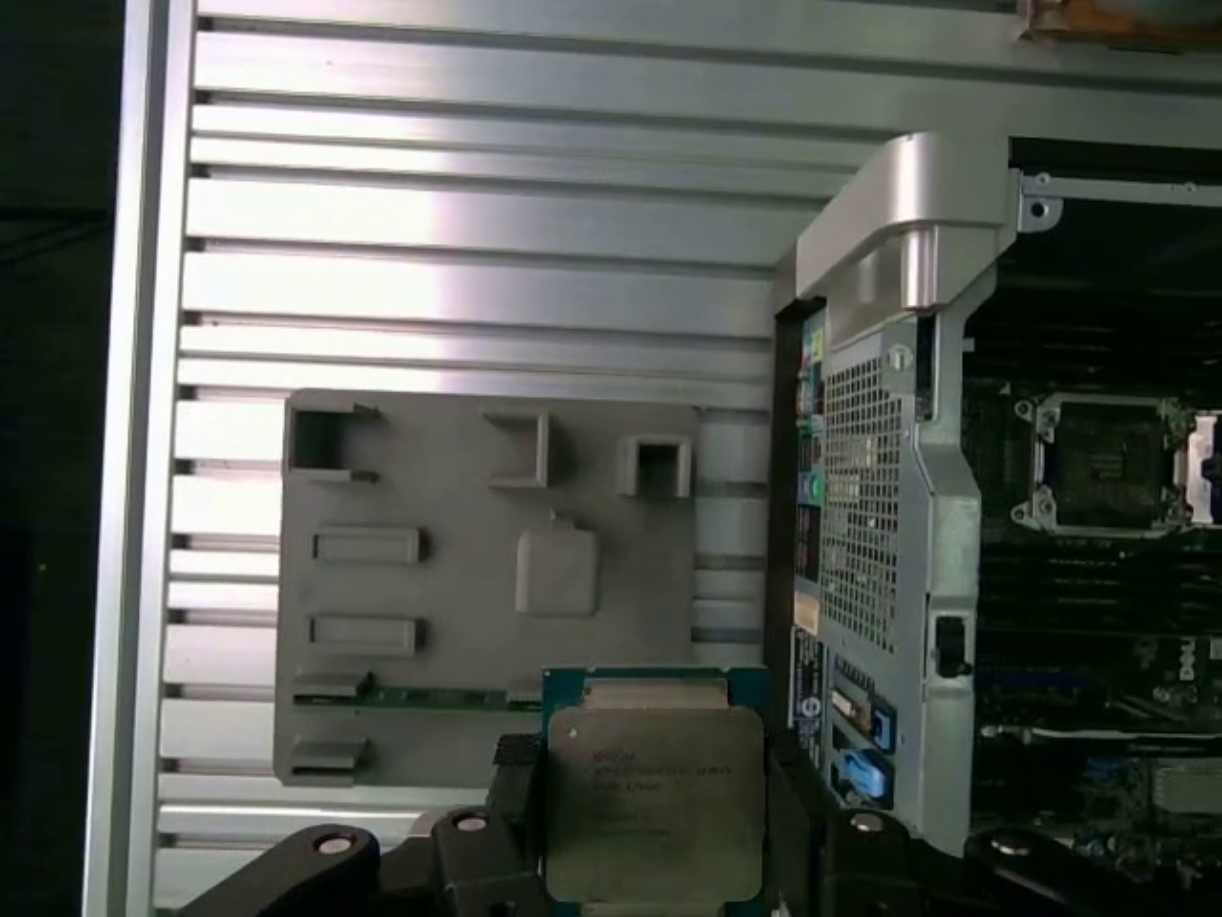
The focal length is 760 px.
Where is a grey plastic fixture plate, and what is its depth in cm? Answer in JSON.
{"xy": [384, 652], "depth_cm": 38.7}
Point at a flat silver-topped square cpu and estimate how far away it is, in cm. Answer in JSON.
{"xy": [653, 795], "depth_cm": 14.7}
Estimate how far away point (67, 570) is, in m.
1.21
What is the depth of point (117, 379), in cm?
40.1
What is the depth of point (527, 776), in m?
0.13
